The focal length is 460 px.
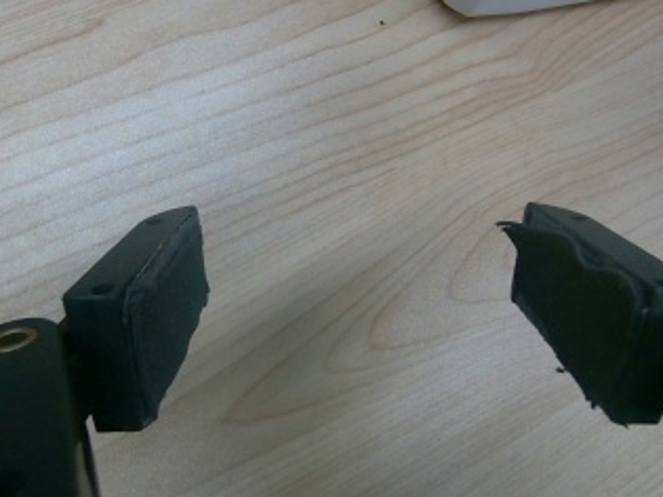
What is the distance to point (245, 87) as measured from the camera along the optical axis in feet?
0.490

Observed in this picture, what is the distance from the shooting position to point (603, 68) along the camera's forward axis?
0.171 m

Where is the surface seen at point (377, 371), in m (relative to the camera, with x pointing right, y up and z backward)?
(0.014, -0.037, -0.138)

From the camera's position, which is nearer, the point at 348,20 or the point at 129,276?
the point at 129,276

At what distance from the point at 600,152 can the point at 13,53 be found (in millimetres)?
199

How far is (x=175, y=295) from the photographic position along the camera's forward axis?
9.1 centimetres

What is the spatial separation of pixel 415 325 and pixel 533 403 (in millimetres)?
45

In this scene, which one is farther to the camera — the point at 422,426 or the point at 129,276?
the point at 422,426

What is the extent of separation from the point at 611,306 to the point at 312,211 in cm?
9.2

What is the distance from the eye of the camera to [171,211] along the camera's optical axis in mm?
105

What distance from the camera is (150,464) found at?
0.125m

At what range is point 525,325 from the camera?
0.148 meters

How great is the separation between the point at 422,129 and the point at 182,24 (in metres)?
0.087

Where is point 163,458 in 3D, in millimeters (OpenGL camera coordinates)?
(-47, -58, -126)

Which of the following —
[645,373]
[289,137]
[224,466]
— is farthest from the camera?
[289,137]

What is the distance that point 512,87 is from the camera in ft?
0.537

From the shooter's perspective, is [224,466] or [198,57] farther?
[198,57]

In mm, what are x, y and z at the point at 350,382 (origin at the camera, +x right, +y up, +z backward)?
(6, -40, -137)

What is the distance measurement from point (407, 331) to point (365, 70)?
0.292 ft

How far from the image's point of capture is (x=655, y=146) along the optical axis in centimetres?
16.8

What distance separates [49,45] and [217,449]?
134 mm

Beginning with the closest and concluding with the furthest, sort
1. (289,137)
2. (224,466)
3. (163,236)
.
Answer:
(163,236) < (224,466) < (289,137)

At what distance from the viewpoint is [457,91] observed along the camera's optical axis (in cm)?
16.0
